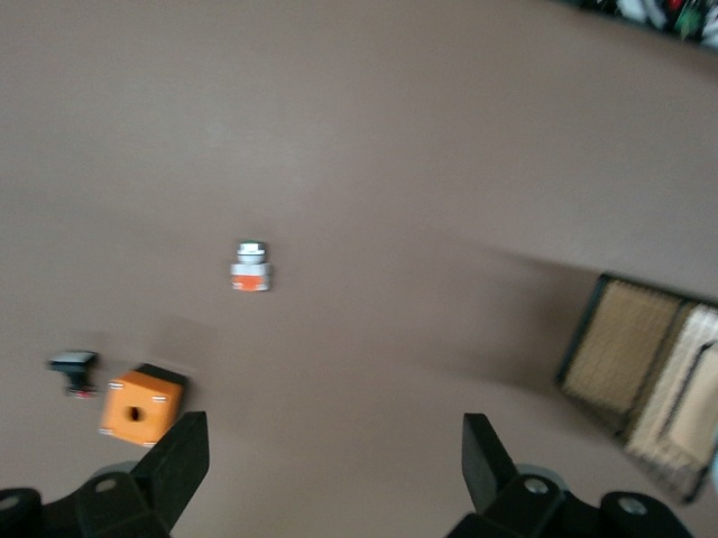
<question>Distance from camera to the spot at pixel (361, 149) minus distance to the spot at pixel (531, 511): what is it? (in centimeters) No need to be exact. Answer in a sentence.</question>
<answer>Seen from the camera, the spot at pixel (361, 149) lies further off than the spot at pixel (531, 511) by about 45 centimeters.</answer>
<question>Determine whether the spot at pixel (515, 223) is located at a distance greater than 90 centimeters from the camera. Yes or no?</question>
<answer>No.</answer>
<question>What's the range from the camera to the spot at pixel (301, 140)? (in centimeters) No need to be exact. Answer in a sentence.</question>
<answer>The range from the camera to the spot at pixel (301, 140) is 55 centimeters.</answer>
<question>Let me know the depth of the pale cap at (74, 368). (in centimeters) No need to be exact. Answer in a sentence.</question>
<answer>The pale cap at (74, 368) has a depth from the camera of 58 centimeters.</answer>
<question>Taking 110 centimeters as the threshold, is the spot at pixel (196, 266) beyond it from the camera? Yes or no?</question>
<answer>No.</answer>
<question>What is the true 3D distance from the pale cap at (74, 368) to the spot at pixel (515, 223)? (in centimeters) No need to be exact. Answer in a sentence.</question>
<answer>The straight-line distance between the pale cap at (74, 368) and the spot at pixel (515, 223) is 61 centimeters.</answer>
